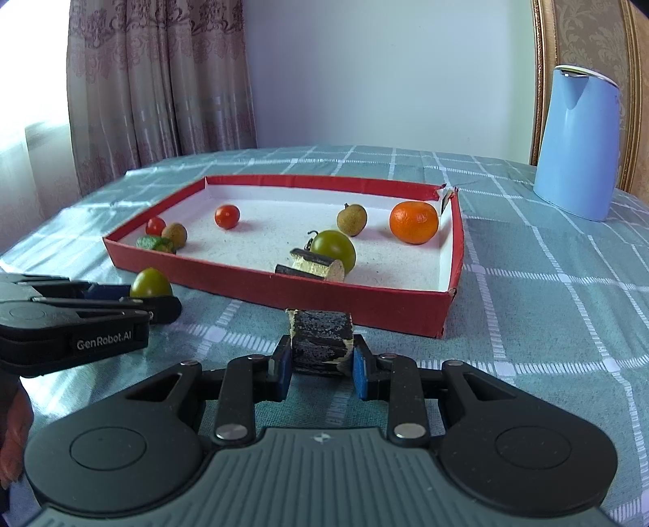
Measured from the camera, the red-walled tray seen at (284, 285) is 18.6 cm away.
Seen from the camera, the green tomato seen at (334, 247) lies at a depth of 21.7 cm.
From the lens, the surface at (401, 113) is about 101.4 cm away.
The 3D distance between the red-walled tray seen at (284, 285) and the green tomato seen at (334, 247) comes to 5.1 cm.
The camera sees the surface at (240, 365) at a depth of 8.9 cm.
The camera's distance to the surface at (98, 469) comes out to 3.5 cm.
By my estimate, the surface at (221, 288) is 21.3 cm from the camera.
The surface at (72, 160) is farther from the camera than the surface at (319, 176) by 31.8 cm.
